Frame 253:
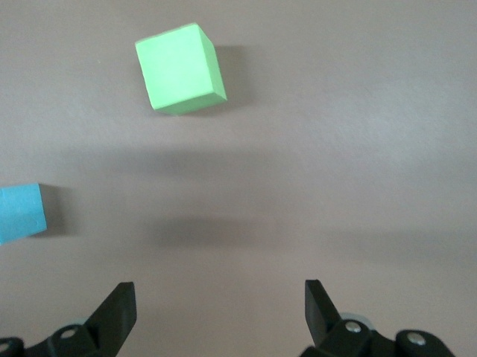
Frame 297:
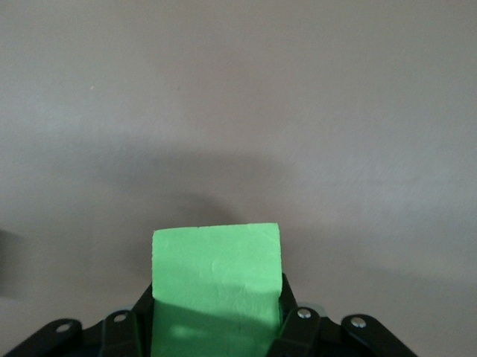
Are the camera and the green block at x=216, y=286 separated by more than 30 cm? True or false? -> false
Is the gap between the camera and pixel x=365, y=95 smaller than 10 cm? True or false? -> false
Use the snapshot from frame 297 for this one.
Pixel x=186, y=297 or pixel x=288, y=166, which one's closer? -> pixel x=186, y=297
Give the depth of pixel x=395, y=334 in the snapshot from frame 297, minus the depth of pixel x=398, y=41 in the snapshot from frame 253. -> -4.8 cm
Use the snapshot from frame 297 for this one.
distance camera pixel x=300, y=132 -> approx. 23.6 cm
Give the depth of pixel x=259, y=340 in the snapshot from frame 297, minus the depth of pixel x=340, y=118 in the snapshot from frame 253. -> -18.3 cm
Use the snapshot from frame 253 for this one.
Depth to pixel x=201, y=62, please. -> approx. 24.4 cm
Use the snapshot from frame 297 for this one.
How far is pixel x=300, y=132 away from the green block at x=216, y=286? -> approx. 15.6 cm
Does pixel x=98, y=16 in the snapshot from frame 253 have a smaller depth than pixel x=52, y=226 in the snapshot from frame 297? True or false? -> false
